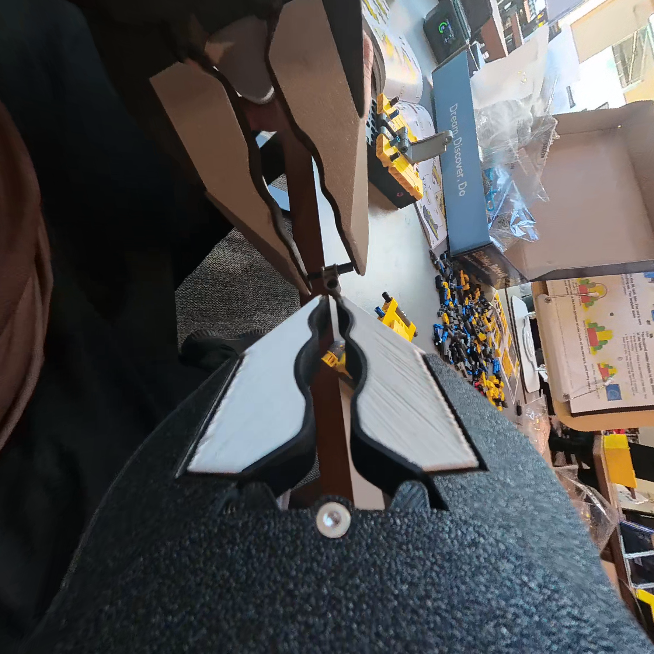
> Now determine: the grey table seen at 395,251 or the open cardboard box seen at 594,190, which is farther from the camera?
The open cardboard box lies farther out.
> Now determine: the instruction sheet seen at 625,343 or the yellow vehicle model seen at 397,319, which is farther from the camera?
The instruction sheet lies farther out.
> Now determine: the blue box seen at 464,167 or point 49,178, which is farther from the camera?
The blue box seen at 464,167 lies farther out.
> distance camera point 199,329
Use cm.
About 83.8 cm.
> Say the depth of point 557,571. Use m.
The camera is 0.047 m from point 557,571.
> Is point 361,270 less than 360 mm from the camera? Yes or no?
yes
